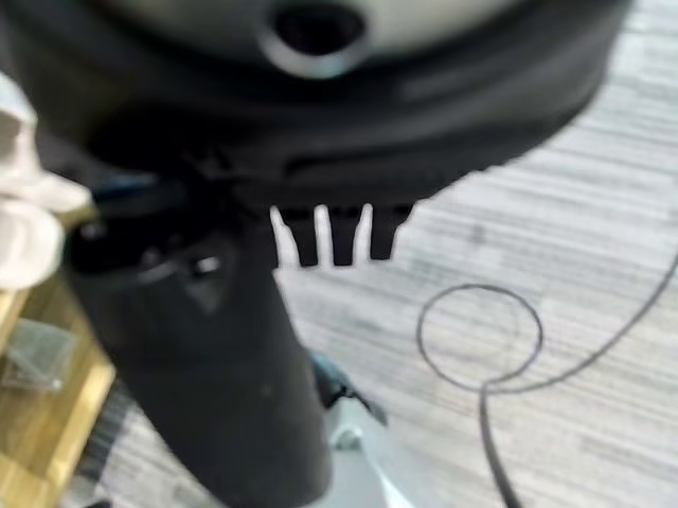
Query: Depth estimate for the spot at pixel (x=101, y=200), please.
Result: 6.1cm
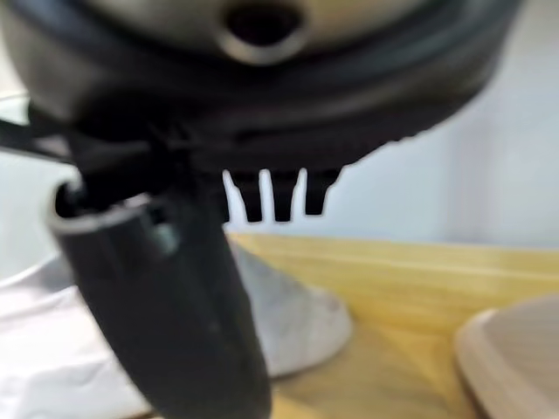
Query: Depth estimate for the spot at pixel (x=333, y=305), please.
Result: 18.8cm
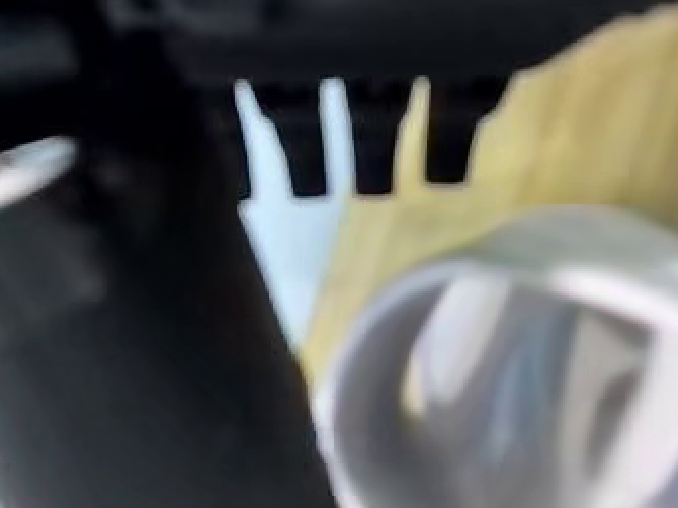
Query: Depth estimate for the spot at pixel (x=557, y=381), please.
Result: 17.8cm
